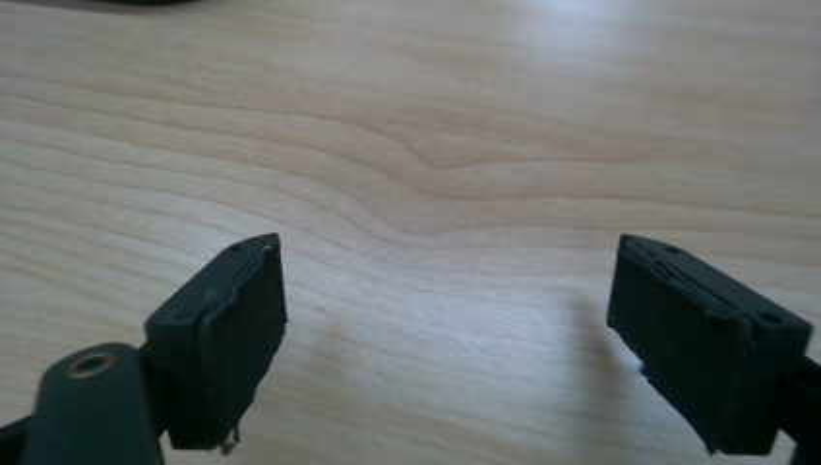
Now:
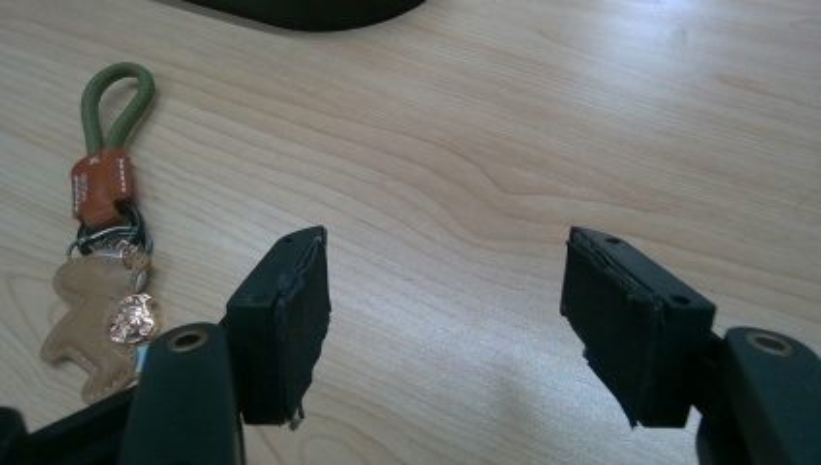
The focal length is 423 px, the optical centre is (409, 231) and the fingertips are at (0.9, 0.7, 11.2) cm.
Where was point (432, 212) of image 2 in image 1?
[343, 210]
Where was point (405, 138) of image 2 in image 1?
[300, 119]
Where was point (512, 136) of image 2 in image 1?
[436, 95]
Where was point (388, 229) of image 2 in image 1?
[287, 242]
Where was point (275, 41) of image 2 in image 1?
[127, 23]
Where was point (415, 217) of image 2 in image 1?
[321, 222]
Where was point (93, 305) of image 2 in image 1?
out of view
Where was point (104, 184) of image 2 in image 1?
out of view
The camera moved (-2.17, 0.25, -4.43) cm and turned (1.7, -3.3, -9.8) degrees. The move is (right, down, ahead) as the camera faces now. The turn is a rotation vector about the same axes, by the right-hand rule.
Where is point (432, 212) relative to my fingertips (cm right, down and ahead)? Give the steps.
Same point in image 1: (343, 210)
Lens distortion: small
With the camera's turn undone = (343, 210) rotated by (-1.7, 3.3, 9.8) degrees = (371, 214)
Shift in x = 371 - 432 = -61 px
Pixels from centre = 371 - 409 = -38 px
Depth = (focal length * move right - pixels from centre * move ahead) / shift = (423 * (-2.17) - (-38) * (-4.43)) / (-61) = (-917.91 - 168.34) / (-61) = -1086.25 / (-61) = 17.8 cm
Right of the camera = (x - centre x) * depth / focal length = (432 - 409) * 17.8 / 423 = 1.0 cm
Down from the camera = (y - centre y) * depth / focal length = (212 - 231) * 17.8 / 423 = -0.8 cm
Offset = (right, down, depth) - fingertips = (1.0, -0.8, 17.8) - (0.9, 0.7, 11.2) = (0.1, -1.5, 6.6) cm
If I closed now, would that point be between the fingertips? no
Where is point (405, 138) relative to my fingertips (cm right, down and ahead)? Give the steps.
Same point in image 1: (300, 119)
Lens distortion: small
With the camera's turn undone = (300, 119) rotated by (-1.7, 3.3, 9.8) degrees = (345, 119)
Shift in x = 345 - 405 = -60 px
Pixels from centre = 345 - 409 = -64 px
Depth = (focal length * move right - pixels from centre * move ahead) / shift = (423 * (-2.17) - (-64) * (-4.43)) / (-60) = (-917.91 - 283.52) / (-60) = -1201.43 / (-60) = 20.0 cm
Right of the camera = (x - centre x) * depth / focal length = (405 - 409) * 20.0 / 423 = -0.2 cm
Down from the camera = (y - centre y) * depth / focal length = (138 - 231) * 20.0 / 423 = -4.4 cm
Offset = (right, down, depth) - fingertips = (-0.2, -4.4, 20.0) - (0.9, 0.7, 11.2) = (-1.1, -5.1, 8.8) cm
If I closed now, would that point be between the fingertips? no
